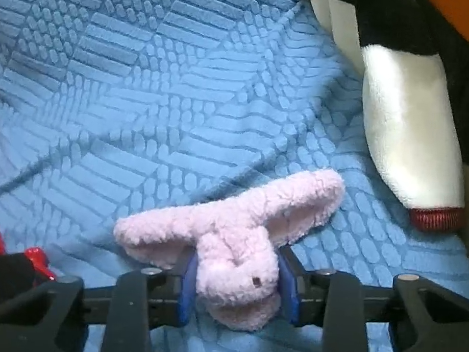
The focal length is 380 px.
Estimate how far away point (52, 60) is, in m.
0.33
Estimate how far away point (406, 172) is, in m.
0.17
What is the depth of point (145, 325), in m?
0.07
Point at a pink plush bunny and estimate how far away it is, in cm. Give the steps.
Position in the image: (235, 235)
Endpoints: (226, 198), (259, 328)
Size in pixels = √((259 − 226)² + (328 − 198)²) = 134 px
Physical size ≈ 5.3 cm
Depth = focal length × physical size / size in pixels = 380 × 5.3 / 134 = 15.0 cm
